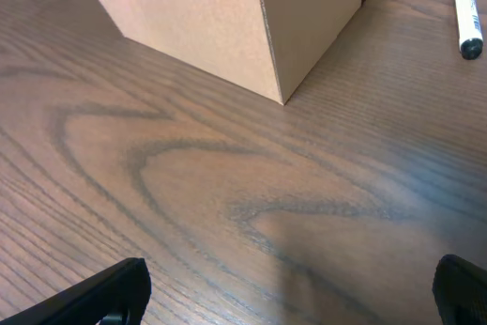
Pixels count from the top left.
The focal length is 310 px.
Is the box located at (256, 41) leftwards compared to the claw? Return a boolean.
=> True
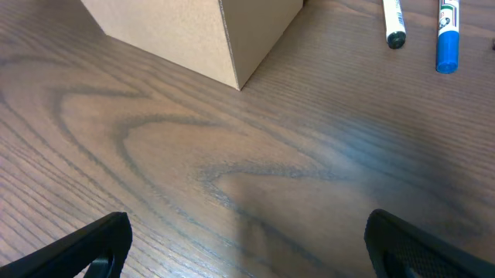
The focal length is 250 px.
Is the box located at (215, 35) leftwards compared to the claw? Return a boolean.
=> True
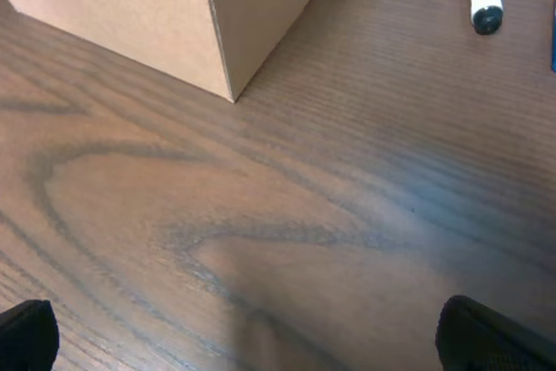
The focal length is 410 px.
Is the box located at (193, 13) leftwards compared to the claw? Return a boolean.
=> True
